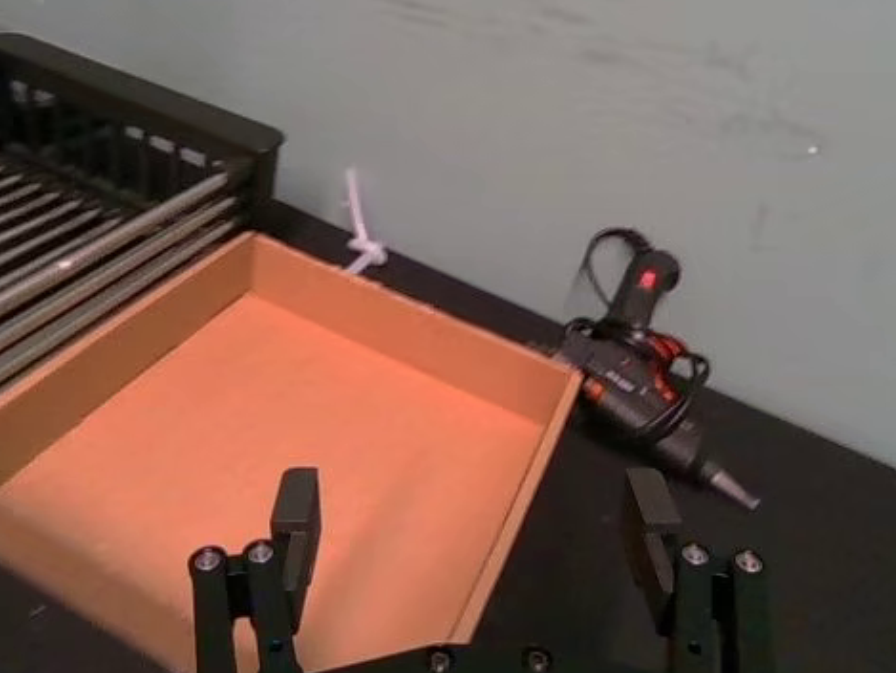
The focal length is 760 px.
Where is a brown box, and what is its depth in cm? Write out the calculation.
Location: (142, 450)
Edge pixels: (32, 373), (497, 574)
Apparent size = sqrt((497 - 32)^2 + (574 - 373)^2) = 507 px
Real size: about 20.0 cm
Depth = focal length * real size / apparent size = 760 * 20.0 / 507 = 30.0 cm
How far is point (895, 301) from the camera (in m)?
0.403
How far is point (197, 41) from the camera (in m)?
0.525
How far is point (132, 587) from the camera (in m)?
0.241
